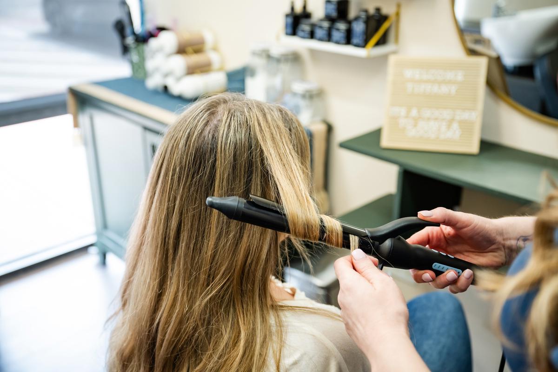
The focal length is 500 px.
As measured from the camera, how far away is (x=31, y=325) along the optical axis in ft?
7.84

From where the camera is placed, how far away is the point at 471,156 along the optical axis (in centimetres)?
161

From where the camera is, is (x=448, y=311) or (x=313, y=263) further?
(x=313, y=263)

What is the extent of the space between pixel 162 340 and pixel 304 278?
39.1 inches

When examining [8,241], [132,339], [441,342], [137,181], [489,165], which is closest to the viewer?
[132,339]

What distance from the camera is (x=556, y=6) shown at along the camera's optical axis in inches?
57.3

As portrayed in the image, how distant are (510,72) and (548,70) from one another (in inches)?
4.6

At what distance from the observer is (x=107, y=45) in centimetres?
308

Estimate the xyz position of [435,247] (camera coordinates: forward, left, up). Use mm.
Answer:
(1083, -342, -133)

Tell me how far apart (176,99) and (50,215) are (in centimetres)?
138

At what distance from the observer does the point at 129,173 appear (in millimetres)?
2352

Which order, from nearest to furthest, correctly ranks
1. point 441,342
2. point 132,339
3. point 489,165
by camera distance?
point 132,339
point 441,342
point 489,165

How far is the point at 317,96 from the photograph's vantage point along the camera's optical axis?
2.07 meters

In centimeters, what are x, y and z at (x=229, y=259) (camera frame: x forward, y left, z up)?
(90, 9, -13)

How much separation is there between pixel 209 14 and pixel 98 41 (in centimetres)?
94

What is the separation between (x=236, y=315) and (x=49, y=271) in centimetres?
224

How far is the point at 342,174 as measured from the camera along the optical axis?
2.21 m

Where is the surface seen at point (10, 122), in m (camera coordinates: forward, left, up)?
(2.60, 1.40, 0.33)

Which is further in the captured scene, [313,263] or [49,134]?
[49,134]

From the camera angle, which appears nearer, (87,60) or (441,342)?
(441,342)

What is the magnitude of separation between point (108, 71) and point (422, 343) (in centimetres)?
265

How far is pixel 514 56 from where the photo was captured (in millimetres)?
1582

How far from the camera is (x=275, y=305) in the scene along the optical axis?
96cm
